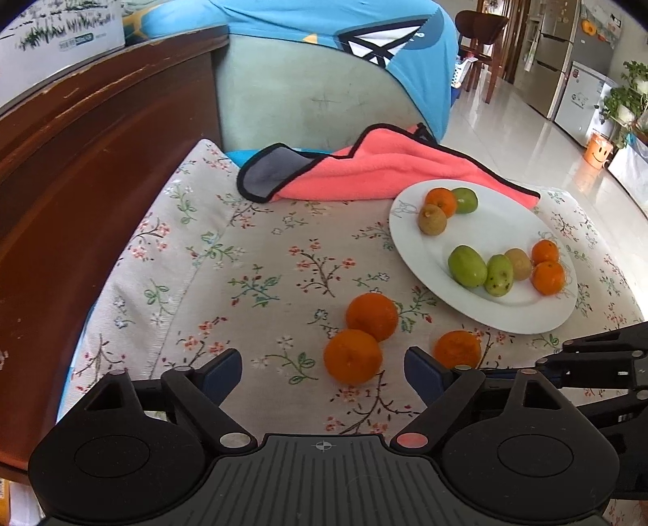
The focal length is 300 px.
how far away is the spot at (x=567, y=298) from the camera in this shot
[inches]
approx. 8.4 inches
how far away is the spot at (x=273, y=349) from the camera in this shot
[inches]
approx. 7.6 inches
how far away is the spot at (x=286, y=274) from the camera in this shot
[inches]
approx. 9.2 inches
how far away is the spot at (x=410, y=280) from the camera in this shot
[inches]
approx. 9.3 inches
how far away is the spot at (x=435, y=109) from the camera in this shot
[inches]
approx. 13.1 inches
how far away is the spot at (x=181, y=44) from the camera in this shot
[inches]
approx. 7.5 inches
